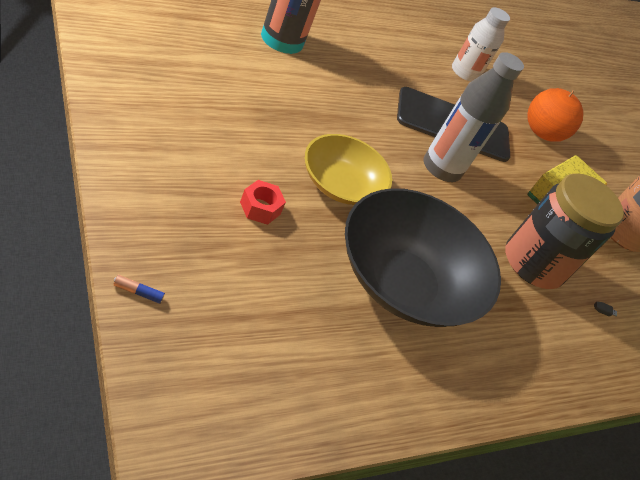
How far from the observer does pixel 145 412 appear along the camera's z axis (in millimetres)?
556

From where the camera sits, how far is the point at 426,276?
0.744m

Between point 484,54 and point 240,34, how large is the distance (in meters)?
0.344

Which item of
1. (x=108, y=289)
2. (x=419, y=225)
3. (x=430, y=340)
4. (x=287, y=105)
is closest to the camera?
(x=108, y=289)

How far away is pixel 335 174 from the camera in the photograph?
0.797 metres

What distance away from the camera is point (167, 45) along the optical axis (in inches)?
33.40

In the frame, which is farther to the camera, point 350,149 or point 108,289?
point 350,149

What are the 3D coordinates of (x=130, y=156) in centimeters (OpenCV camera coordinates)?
(-19.4, -8.6, 71.8)

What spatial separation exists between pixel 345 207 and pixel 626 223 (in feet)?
1.195

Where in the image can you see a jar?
[564, 231]

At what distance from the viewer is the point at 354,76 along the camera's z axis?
93.6cm

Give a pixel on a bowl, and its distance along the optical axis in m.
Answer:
(421, 258), 0.758 m

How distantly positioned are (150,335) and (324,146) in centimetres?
31.4

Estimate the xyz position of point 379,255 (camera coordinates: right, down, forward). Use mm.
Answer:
(63, 16, 740)

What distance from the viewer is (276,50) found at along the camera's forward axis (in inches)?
36.00

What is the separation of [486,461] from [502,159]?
724 millimetres

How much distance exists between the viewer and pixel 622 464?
1.494 meters

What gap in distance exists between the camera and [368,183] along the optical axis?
2.632ft

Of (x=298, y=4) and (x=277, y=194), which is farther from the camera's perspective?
(x=298, y=4)
